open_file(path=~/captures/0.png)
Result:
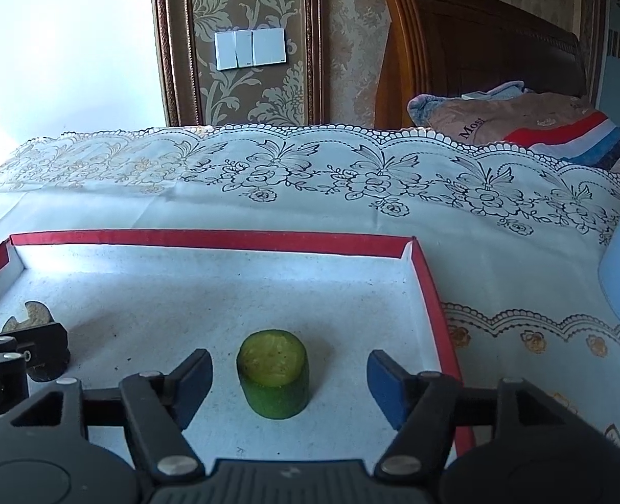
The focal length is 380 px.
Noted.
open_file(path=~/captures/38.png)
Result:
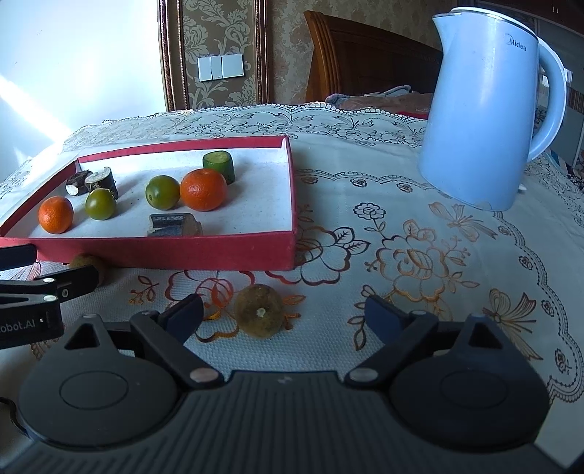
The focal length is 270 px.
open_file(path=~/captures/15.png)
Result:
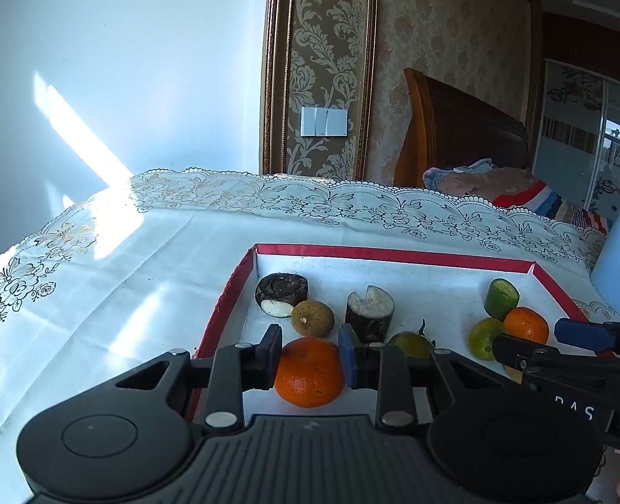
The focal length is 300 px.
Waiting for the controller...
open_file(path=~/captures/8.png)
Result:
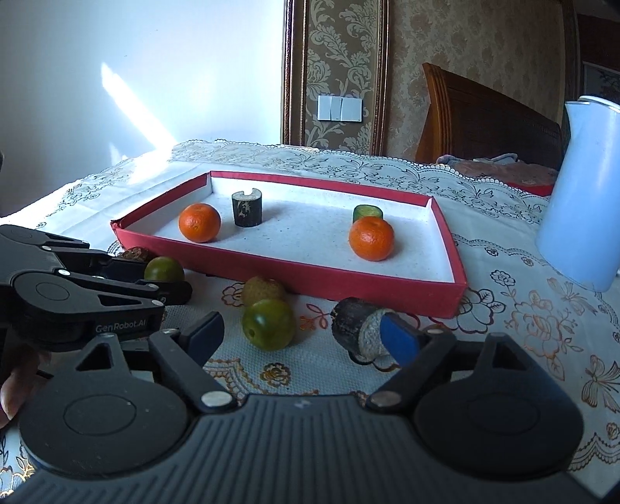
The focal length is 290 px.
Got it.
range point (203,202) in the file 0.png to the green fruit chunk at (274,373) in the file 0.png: 22.7 centimetres
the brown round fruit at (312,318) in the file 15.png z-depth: 20.3 centimetres
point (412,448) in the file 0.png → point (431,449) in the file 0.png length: 0.4 centimetres
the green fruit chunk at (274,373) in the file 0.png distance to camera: 15.5 centimetres
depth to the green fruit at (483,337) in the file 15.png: 18.5 centimetres
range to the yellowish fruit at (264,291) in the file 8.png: 19.4 centimetres
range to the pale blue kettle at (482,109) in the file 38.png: 21.0 centimetres
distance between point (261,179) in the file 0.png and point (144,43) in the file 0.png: 54.2 centimetres
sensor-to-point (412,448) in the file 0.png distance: 6.1 centimetres
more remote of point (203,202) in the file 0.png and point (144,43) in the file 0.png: Point (144,43) in the file 0.png
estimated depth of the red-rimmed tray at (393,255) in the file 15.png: 27.4 centimetres
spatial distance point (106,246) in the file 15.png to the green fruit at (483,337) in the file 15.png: 40.4 centimetres
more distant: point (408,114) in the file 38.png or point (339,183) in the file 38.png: Point (408,114) in the file 38.png
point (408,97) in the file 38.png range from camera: 117.3 centimetres
